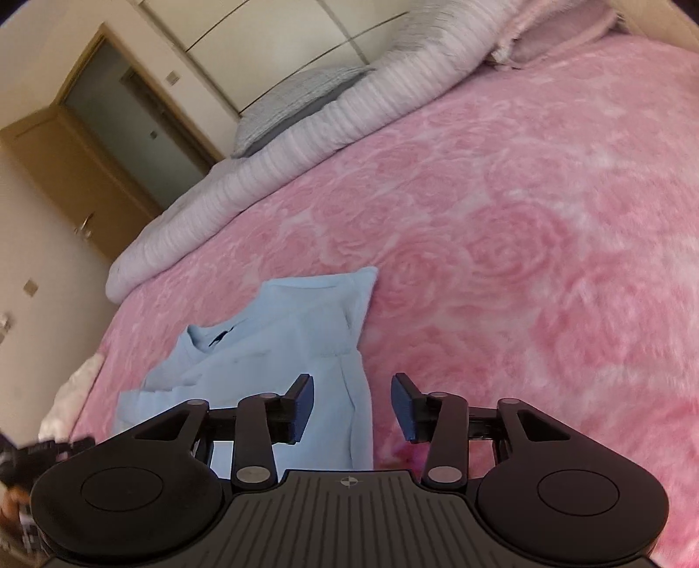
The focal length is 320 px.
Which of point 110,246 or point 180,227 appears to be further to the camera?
point 110,246

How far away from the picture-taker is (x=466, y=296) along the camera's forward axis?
9.53 inches

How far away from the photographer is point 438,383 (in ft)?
0.673

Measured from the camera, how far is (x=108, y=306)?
169.2cm

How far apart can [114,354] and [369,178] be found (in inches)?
33.72

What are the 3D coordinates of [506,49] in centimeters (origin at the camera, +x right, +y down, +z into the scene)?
(34.3, -54.2, 47.5)

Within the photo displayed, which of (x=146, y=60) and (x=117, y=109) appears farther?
(x=117, y=109)

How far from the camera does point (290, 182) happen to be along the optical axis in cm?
72.9

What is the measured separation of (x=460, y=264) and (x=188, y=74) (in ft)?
7.499

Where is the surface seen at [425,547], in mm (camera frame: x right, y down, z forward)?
(12, 38, 39)

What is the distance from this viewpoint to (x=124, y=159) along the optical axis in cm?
281.6

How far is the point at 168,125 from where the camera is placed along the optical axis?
2745 mm

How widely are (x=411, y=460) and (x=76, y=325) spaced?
2.100m

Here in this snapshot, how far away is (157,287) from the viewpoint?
3.009ft

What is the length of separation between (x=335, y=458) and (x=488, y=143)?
0.417 meters

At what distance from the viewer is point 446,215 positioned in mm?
329

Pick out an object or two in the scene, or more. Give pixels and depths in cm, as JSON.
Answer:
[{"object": "brown door", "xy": [87, 166], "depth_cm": 167.0}]

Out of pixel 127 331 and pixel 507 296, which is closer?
pixel 507 296
